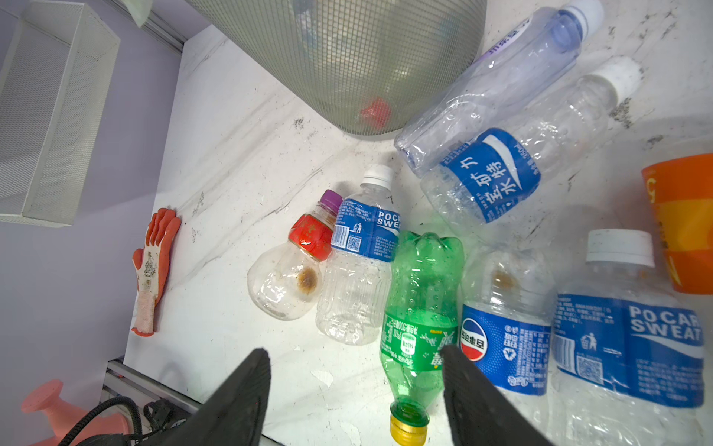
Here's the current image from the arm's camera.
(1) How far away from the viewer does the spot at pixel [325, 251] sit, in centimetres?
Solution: 28.0 centimetres
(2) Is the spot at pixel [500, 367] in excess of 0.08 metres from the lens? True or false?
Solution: true
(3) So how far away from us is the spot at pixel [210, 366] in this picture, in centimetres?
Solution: 37.6 centimetres
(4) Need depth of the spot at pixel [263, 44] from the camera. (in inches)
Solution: 7.1 inches
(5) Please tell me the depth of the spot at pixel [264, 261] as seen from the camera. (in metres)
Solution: 0.258 metres
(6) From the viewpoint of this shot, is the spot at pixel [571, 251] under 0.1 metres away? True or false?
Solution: false
